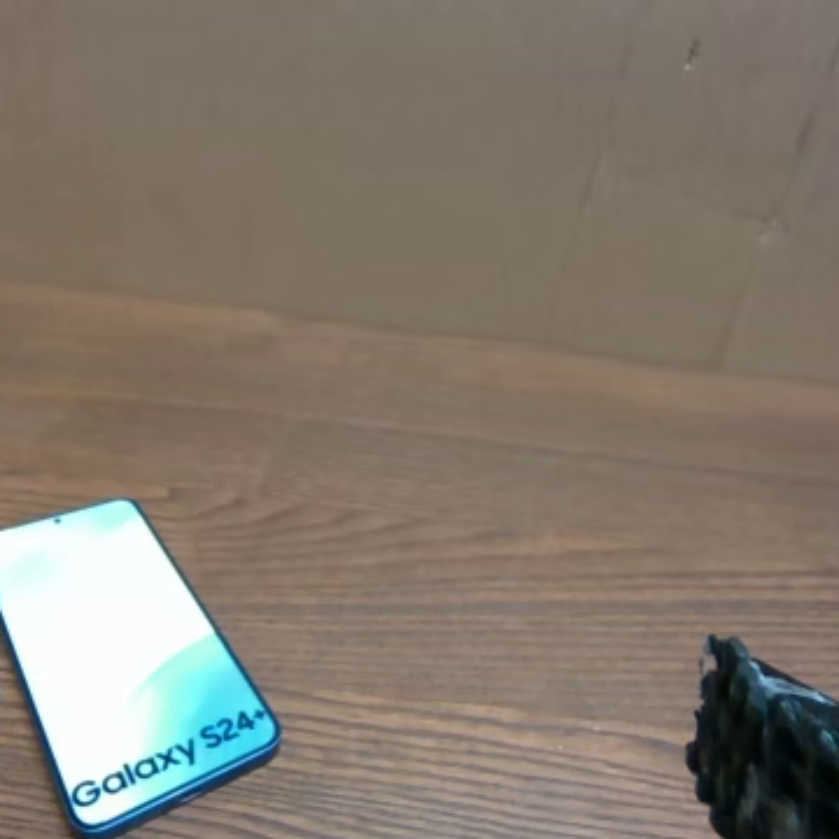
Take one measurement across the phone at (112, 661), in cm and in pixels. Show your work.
Physical span ≈ 7.3 cm
Edges: (28, 692), (214, 624)
Span in pixels = √((214 − 28)² + (692 − 624)²) = 198 px
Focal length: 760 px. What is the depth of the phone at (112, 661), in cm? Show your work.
Depth = focal length × physical span / span in pixels = 760 × 7.3 / 198 = 28.0 cm
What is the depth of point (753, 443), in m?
0.526
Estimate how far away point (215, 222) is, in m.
0.592
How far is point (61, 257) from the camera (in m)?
0.609
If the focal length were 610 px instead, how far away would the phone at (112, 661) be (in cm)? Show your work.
Depth = focal length × physical span / span in pixels = 610 × 7.3 / 198 = 22.5 cm
